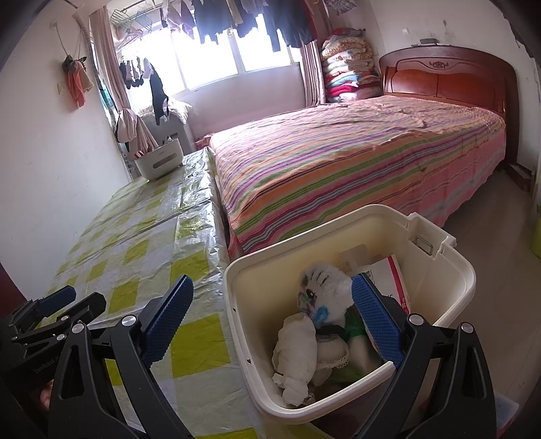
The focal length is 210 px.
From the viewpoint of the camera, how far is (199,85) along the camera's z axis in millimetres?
2154

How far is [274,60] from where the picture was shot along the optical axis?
2254 millimetres

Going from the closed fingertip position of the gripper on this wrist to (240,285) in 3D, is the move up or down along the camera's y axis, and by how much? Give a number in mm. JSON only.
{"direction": "down", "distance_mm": 31}

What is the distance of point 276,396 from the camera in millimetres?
124

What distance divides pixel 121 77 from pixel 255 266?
2.133 metres

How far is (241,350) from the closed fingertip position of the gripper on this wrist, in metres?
0.062

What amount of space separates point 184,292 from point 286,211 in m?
0.304

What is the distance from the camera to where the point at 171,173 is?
76.8cm

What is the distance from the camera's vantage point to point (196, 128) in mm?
2402

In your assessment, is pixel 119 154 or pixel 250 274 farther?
pixel 119 154

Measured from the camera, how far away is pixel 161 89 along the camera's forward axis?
1.493m

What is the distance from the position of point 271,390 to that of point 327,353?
0.102 m

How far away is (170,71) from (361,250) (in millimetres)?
2963

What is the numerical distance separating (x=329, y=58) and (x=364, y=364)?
3.031m

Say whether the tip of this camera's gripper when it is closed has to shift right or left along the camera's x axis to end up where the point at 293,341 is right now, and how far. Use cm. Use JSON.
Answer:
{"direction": "right", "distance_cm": 2.3}

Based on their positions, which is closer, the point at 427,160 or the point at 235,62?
the point at 427,160

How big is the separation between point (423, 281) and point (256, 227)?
10.90 inches

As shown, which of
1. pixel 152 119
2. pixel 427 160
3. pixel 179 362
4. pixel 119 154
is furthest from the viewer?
pixel 152 119

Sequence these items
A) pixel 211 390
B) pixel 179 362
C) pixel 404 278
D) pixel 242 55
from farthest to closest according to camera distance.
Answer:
pixel 242 55 > pixel 404 278 > pixel 179 362 > pixel 211 390

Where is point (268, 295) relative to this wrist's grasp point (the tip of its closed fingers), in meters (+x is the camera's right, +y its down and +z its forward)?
(-0.005, 0.050, 0.108)

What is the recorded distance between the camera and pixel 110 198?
3.521 ft

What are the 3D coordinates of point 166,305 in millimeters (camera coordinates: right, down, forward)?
(-48, 38, 81)

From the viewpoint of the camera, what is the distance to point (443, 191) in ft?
1.748

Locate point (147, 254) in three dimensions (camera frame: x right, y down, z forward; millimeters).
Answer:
(-205, 53, 299)

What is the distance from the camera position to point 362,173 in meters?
0.420

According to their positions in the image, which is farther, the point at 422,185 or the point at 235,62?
the point at 235,62

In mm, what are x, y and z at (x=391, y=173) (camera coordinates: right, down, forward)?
(294, -122, 439)
